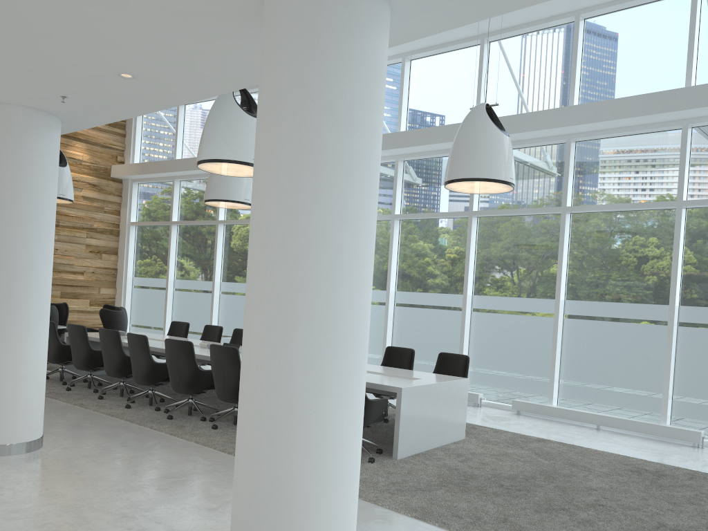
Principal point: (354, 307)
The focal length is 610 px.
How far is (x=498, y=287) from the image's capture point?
1008 centimetres

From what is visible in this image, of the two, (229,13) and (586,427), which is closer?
(229,13)

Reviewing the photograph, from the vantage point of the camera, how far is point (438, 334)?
10.8m

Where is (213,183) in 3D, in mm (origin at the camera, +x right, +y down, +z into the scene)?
(-2365, -2101, 10356)

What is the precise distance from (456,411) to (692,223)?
423 cm

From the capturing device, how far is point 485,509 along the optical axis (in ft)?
15.7

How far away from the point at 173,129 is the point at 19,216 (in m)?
10.5

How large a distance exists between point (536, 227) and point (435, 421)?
14.3ft

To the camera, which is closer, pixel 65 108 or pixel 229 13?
pixel 229 13

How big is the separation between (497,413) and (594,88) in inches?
201

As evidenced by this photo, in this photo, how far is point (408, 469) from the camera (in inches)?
229

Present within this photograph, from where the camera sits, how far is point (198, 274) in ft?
47.8

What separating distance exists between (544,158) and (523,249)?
1455 mm

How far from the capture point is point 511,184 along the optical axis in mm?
7406

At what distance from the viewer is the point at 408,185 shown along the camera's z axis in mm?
11250

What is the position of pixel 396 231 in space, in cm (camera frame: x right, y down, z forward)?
(78, -141, 1129)

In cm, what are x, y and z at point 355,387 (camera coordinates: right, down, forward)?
(1, 39, 304)

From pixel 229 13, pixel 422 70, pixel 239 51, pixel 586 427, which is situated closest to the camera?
pixel 229 13

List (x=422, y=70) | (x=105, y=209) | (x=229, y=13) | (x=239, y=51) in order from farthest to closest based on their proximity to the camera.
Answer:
(x=105, y=209) → (x=422, y=70) → (x=239, y=51) → (x=229, y=13)

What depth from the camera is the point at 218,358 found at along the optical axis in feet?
23.0

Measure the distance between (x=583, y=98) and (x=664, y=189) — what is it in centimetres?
190

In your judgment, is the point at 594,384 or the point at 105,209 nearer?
the point at 594,384

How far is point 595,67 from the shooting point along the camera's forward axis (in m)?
9.16
